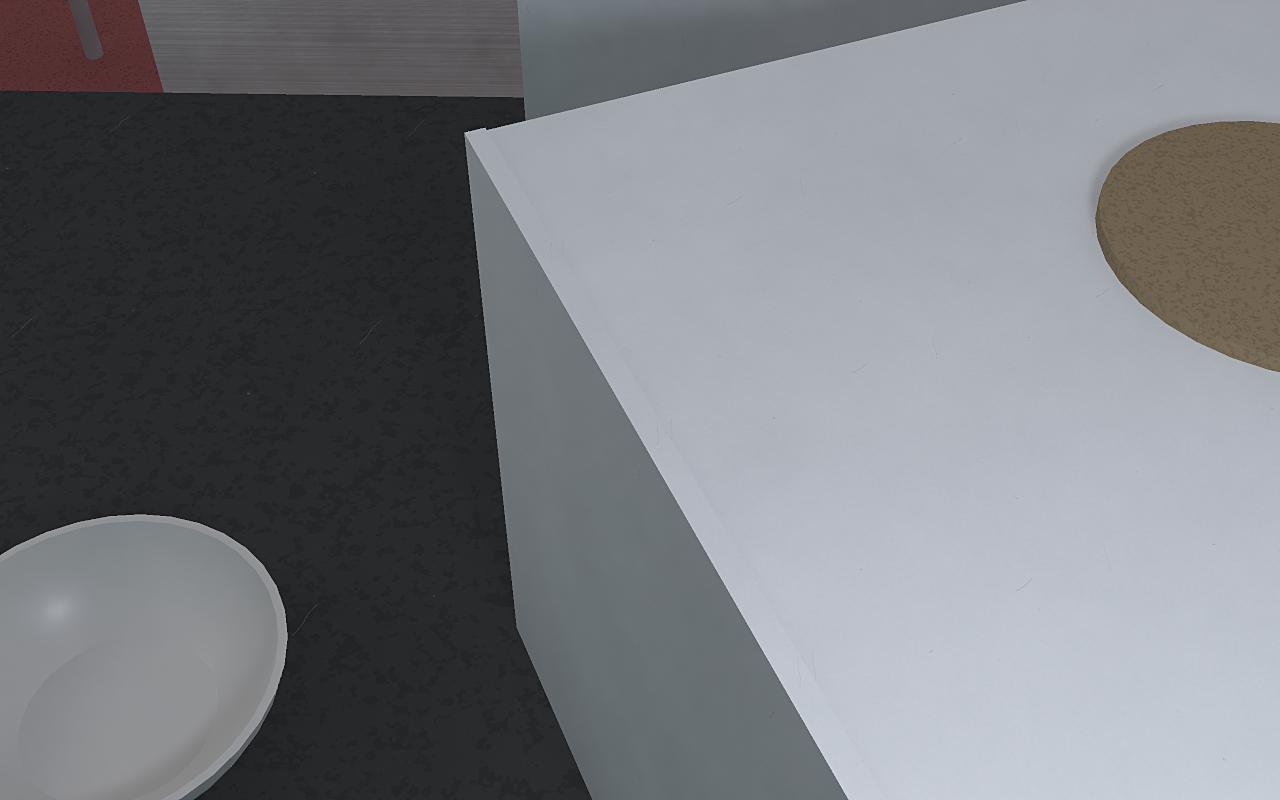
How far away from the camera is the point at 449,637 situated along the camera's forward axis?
1.684 ft

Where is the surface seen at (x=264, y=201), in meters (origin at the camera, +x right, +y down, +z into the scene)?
(-0.181, -0.096, 0.689)

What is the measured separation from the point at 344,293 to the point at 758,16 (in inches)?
9.32

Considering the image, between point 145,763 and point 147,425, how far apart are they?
0.162 m

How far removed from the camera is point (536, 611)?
0.466 meters

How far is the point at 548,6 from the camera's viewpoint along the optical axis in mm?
539

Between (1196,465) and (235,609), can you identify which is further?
(235,609)

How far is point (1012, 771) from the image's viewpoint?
0.778 ft

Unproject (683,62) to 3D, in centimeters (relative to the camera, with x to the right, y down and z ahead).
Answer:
(1.6, -12.7, 53.6)

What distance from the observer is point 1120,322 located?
0.313 metres

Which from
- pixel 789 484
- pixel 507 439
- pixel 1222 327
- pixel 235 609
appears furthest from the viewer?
pixel 235 609

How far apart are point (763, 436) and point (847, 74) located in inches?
5.31

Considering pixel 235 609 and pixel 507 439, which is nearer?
pixel 507 439

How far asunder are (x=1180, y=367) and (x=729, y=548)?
11.0 cm

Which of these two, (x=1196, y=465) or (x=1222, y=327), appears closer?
(x=1196, y=465)

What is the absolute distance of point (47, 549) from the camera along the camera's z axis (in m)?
0.499

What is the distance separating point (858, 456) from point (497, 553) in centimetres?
27.6

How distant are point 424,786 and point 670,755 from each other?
0.512 feet

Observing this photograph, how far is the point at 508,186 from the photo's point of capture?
347 mm

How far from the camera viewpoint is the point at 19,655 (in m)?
0.495

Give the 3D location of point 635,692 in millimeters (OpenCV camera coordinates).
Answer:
(-1, 74, 361)

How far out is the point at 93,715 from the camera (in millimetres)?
486

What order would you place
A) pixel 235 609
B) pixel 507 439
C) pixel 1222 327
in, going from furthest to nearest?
pixel 235 609
pixel 507 439
pixel 1222 327
